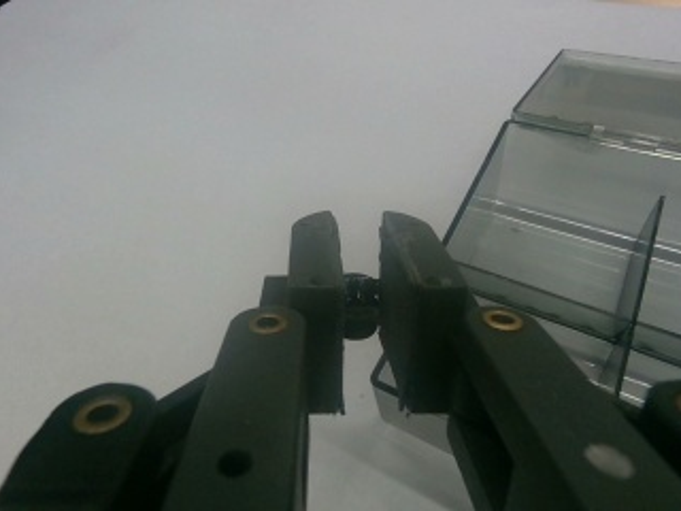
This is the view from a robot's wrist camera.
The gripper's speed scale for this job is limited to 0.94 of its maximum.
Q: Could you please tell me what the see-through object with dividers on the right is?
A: A clear plastic compartment box
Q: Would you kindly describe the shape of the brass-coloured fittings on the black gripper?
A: They are round and ring-shaped.
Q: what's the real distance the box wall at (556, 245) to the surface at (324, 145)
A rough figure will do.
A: Approximately 131 mm
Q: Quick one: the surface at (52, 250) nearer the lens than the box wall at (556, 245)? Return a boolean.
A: False
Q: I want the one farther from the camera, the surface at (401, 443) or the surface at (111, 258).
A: The surface at (111, 258)
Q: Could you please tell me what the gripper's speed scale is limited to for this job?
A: 0.94 of its maximum
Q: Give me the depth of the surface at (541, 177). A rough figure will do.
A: Approximately 200 mm
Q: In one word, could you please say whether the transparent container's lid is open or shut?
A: Open
